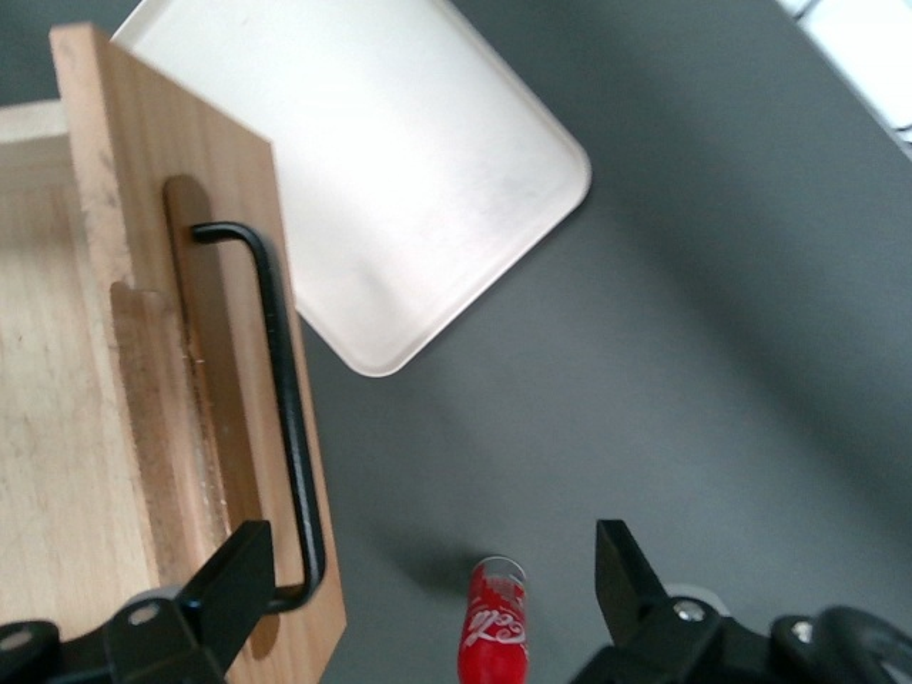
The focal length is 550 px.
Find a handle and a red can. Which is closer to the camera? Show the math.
Handle: at (284, 415), depth ≈ 19.1 cm
Red can: at (493, 627), depth ≈ 41.1 cm
Comparison: 19.1 < 41.1
Closer: handle
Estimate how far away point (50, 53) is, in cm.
49.4
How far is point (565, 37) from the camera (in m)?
0.45
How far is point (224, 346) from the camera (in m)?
0.20
